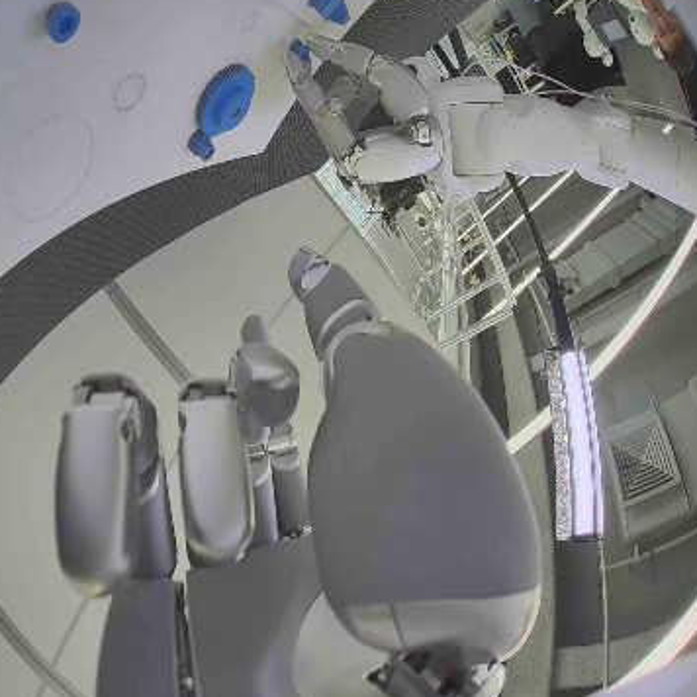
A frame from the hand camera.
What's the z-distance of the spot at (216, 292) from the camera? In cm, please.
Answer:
98.3
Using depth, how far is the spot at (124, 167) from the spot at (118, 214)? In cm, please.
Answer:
4.9
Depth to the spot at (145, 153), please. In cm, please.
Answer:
15.6
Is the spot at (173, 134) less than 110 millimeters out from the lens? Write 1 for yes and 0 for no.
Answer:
0
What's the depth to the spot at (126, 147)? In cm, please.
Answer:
13.3
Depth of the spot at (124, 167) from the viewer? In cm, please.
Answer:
14.5
